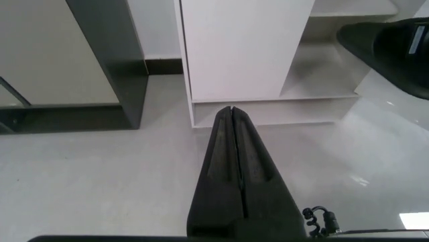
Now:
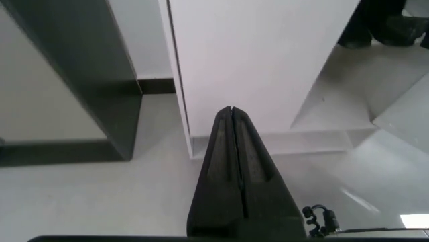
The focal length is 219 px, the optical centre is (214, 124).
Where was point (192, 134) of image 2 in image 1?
[193, 99]
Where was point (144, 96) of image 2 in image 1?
[150, 76]
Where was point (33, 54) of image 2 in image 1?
[67, 16]
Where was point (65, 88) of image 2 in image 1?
[89, 49]
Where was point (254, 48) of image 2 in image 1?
[244, 11]
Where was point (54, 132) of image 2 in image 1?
[75, 95]
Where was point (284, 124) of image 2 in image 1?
[275, 90]
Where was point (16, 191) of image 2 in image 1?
[38, 154]
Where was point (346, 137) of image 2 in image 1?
[333, 109]
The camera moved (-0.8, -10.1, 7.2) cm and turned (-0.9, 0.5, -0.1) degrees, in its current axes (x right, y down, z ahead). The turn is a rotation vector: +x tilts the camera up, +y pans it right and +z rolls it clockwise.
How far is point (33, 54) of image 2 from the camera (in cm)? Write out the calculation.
Match in image 1: (67, 16)
Lens distortion: small
With the camera's turn undone = (67, 16) rotated by (0.9, -0.5, 0.1) degrees = (63, 11)
Disparity in y = 11 - 54 = -43 px
Pixels from centre = 11 - 124 = -113 px
Depth = (focal length * move down - pixels from centre * move ahead) / disparity = (219 * (-10.1) - (-113) * 7.2) / (-43) = (-2211.9 - (-813.6)) / (-43) = -1398.3 / (-43) = 32.5 cm
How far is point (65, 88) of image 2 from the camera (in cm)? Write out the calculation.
Match in image 1: (89, 49)
Lens distortion: small
With the camera's turn undone = (89, 49) rotated by (0.9, -0.5, 0.1) degrees = (86, 45)
Disparity in y = 45 - 88 = -43 px
Pixels from centre = 45 - 124 = -79 px
Depth = (focal length * move down - pixels from centre * move ahead) / disparity = (219 * (-10.1) - (-79) * 7.2) / (-43) = (-2211.9 - (-568.8)) / (-43) = -1643.1 / (-43) = 38.2 cm
